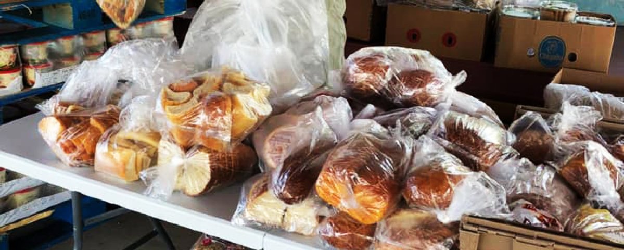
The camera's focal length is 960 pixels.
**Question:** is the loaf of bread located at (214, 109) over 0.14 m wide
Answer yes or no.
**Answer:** Yes

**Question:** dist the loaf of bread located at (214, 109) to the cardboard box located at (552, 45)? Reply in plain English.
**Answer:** The actual distance between the loaf of bread located at (214, 109) and the cardboard box located at (552, 45) is close to 1.80 m.

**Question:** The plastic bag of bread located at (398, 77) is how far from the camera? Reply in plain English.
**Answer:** From the lens, the plastic bag of bread located at (398, 77) is about 2.49 m away.

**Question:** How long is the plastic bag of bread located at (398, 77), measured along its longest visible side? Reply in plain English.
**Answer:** End to end, the plastic bag of bread located at (398, 77) spans about 0.32 m.

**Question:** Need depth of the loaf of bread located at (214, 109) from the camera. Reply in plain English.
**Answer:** From the lens, the loaf of bread located at (214, 109) is about 2.25 m away.

